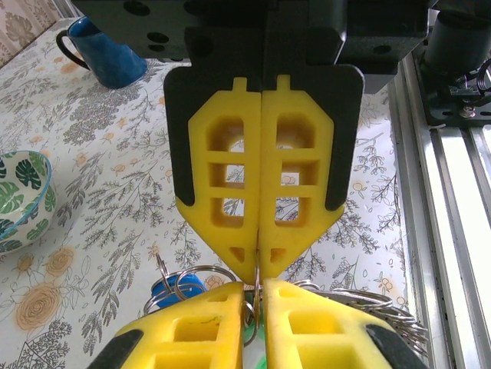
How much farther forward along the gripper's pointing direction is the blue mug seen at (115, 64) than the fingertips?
0.401 metres from the fingertips.
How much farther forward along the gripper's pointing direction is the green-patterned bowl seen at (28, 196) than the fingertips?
0.225 metres from the fingertips.
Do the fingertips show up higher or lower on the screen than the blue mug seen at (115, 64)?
The fingertips are lower in the photo.
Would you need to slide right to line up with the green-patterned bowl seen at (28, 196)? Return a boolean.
false
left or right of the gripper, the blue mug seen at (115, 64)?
Easy: left.
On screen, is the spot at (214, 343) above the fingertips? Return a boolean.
False.
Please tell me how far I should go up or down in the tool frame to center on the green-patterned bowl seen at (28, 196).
Shift 0.086 metres down.
